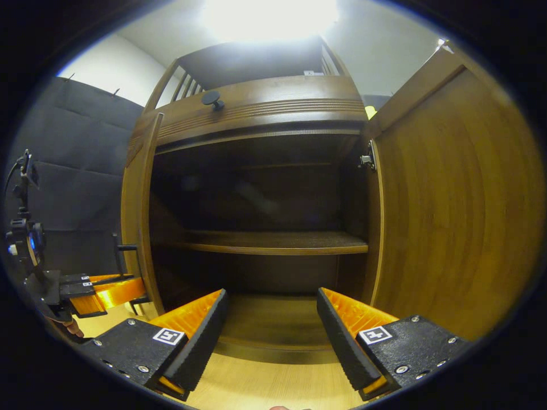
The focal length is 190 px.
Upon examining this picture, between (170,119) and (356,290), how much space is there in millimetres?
585

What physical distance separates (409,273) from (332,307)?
0.114 metres

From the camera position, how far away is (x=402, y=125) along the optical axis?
149 millimetres

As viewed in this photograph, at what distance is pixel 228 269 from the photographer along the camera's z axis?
66.8 cm

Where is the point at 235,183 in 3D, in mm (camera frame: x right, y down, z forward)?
(-136, -87, 641)

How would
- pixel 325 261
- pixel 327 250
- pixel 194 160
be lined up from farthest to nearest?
pixel 325 261
pixel 194 160
pixel 327 250

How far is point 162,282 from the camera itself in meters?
0.445

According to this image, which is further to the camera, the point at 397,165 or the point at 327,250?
the point at 327,250

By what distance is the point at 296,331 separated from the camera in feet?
1.176

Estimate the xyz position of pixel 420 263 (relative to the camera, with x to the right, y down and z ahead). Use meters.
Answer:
(0.147, 0.066, 0.130)

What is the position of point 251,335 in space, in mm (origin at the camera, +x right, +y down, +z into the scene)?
(-55, 369, 342)

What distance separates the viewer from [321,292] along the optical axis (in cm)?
13.3

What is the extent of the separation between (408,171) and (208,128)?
32.7 centimetres

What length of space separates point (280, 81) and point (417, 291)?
44.1 centimetres

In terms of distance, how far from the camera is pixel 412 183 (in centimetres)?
15.1

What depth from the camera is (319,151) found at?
0.394 m

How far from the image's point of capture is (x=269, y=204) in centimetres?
61.4

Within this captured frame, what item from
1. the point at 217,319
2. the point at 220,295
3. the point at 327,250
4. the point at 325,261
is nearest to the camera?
the point at 217,319

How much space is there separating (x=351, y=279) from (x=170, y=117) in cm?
59.9

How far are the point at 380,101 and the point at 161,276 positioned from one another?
1.572 meters

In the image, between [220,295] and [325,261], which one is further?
[325,261]

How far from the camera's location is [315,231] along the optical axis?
51.9 cm

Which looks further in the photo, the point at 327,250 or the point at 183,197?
the point at 183,197
